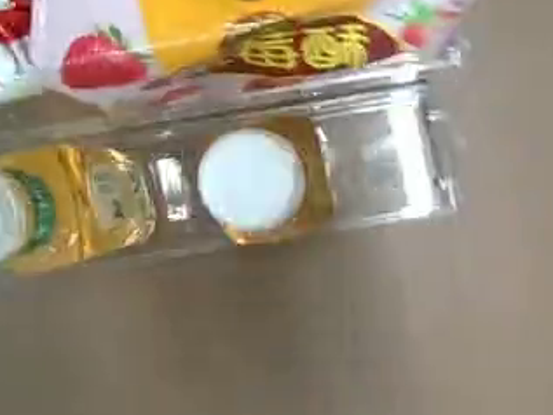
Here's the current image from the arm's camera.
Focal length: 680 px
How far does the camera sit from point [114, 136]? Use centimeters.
It's about 43.1 centimeters away.
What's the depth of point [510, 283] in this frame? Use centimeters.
41.2 centimeters from the camera.
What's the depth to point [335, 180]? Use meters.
Roughly 0.420 meters.
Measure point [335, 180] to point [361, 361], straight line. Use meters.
Looks like 0.117 meters.
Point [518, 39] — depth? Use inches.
I'd say 16.0 inches.
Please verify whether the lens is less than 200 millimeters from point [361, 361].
no
